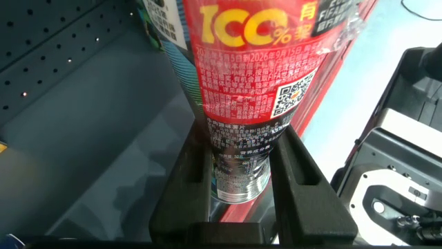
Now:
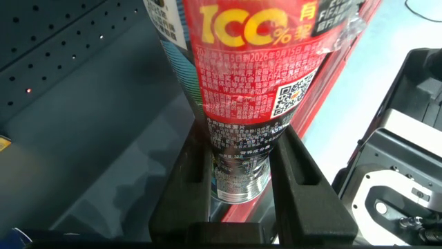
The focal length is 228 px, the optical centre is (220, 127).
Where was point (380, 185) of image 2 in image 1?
[378, 184]
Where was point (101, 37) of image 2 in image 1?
[97, 39]
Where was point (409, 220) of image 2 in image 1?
[406, 219]
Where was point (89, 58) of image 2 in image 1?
[85, 61]
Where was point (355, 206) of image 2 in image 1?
[352, 205]
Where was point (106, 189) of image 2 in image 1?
[102, 192]
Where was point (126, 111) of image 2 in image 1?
[122, 113]
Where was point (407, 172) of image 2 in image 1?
[404, 171]
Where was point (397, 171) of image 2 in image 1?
[394, 170]
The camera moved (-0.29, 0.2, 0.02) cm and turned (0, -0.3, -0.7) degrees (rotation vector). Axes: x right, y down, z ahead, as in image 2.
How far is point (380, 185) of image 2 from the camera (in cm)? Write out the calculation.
In image 1: (378, 184)
Lens distortion: small
Without the rotation = (378, 184) rotated by (0, 0.3, 0.7) degrees = (379, 186)
Shift in x = 379 - 380 = -1 px, too small to triangulate
Depth ≈ 37.8 cm
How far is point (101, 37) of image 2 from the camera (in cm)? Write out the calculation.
In image 1: (97, 39)
Lens distortion: small
Without the rotation = (97, 39) rotated by (0, 0.3, 0.7) degrees = (100, 38)
Shift in x = 100 - 101 = -1 px, too small to triangulate
Depth ≈ 34.3 cm
